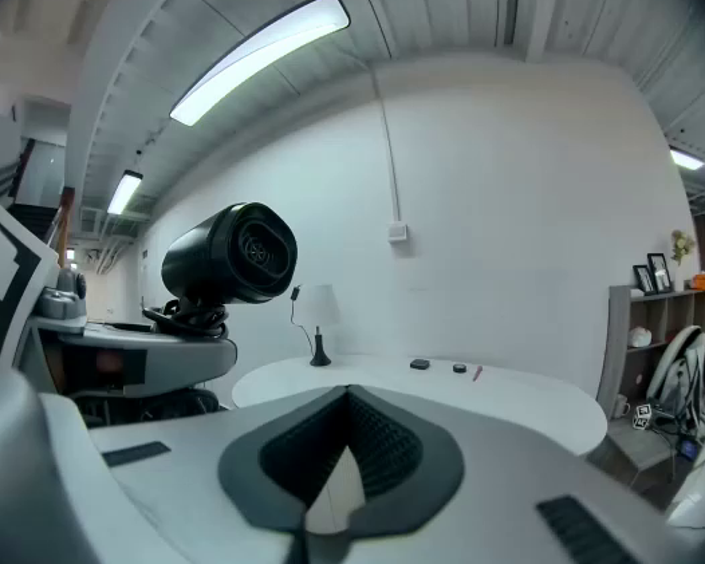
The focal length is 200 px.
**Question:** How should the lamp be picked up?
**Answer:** Gently, by its dark base, minding the cord.

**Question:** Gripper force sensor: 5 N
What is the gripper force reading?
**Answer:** The gripper force reading is 5 N.

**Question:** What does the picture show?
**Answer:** A wide-angle view from a robot gripper facing a white table with a lamp and a few small items, set against a pale wall.

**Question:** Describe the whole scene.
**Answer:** A white table with rounded ends stands against a plain pale wall, holding a lamp and a few small items. On the right, a grey shelf unit holds picture frames and flowers, with a folded chair or similar item beside it. Parts of a robot fill the foreground, and bright lights hang from the ceiling.

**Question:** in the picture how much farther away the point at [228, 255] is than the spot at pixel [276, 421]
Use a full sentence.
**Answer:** The point at [228, 255] is farther from the camera than the spot at pixel [276, 421] by 3.8 cm.

